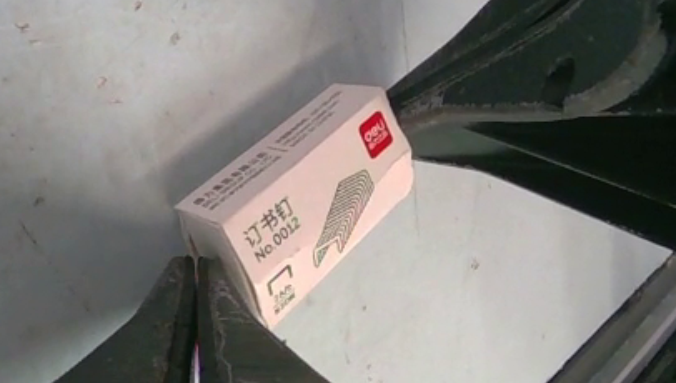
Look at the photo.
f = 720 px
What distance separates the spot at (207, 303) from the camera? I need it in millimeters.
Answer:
114 mm
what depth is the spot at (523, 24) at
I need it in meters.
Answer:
0.135 m
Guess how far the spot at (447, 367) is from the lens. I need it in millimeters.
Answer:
241 mm
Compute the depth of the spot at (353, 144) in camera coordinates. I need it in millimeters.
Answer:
159 mm
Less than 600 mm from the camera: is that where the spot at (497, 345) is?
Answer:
Yes
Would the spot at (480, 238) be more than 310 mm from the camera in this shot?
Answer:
No
